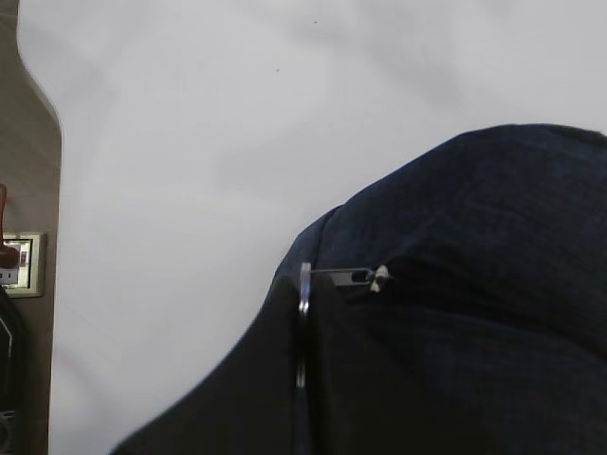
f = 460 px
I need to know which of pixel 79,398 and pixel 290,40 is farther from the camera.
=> pixel 290,40
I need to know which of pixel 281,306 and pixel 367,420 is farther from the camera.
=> pixel 281,306
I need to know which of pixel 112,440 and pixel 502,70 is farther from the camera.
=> pixel 502,70
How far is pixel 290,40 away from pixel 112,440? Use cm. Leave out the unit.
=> 29.1
